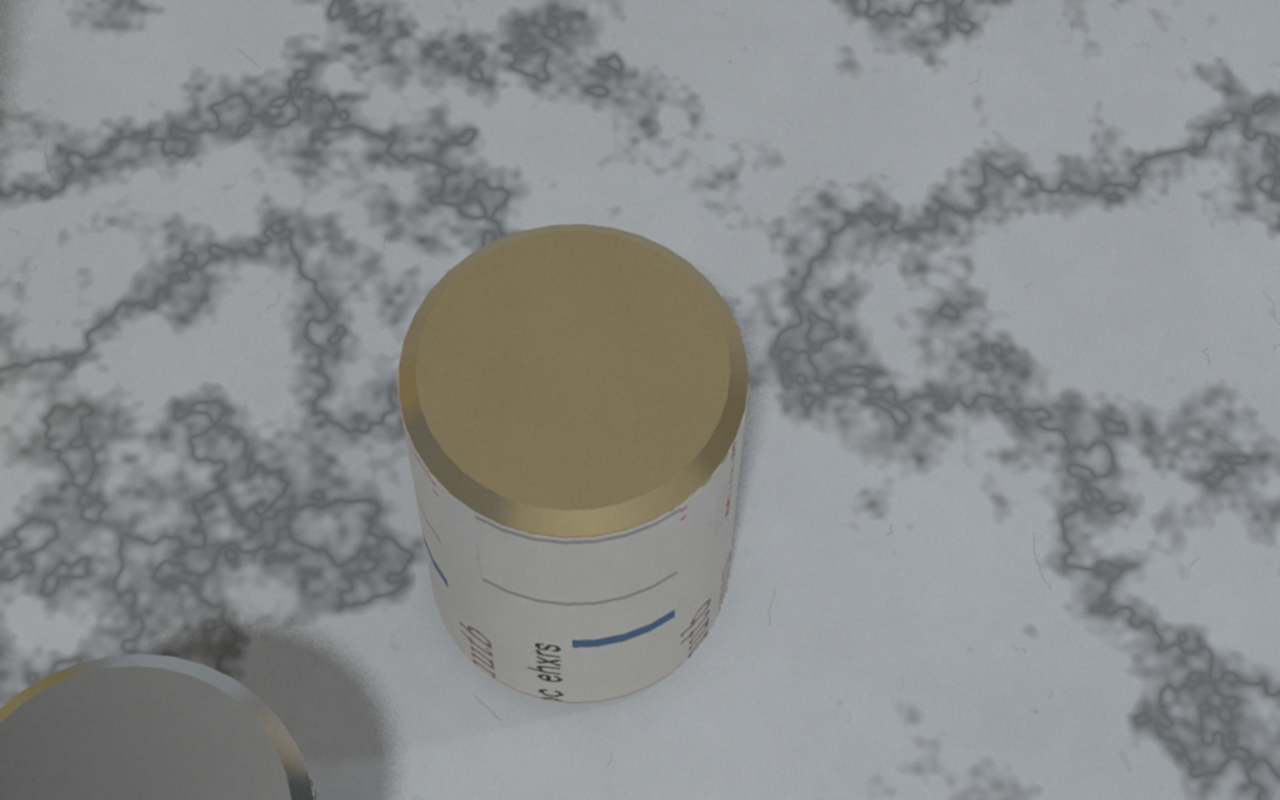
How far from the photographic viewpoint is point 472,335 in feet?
1.693

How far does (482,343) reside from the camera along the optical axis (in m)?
0.515

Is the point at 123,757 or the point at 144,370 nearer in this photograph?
the point at 123,757

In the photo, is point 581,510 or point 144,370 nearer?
point 581,510

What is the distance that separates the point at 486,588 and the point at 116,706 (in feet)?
0.307

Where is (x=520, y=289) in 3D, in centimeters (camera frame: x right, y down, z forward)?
(-2.5, -2.4, 52.1)

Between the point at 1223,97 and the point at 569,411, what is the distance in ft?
0.844

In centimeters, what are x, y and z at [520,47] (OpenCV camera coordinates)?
(-3.3, -9.8, 68.1)

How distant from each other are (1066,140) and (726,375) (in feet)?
0.644

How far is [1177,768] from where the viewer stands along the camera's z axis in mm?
590

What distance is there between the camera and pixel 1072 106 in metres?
0.674

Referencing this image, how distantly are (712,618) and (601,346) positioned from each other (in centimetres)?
10.5

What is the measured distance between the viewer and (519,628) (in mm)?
553

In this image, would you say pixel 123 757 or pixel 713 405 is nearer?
pixel 123 757

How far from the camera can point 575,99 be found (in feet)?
2.209

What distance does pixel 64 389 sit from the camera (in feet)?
2.074

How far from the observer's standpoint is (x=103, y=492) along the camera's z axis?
0.619 meters

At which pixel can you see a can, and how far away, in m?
(575, 457), 0.503 m
